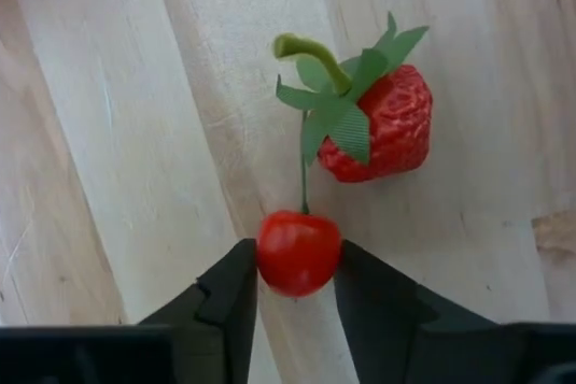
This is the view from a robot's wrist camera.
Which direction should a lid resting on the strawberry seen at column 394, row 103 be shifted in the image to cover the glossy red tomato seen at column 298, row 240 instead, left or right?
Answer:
Left
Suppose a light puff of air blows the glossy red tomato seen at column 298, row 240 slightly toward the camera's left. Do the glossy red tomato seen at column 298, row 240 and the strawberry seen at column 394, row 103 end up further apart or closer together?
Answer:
Further apart
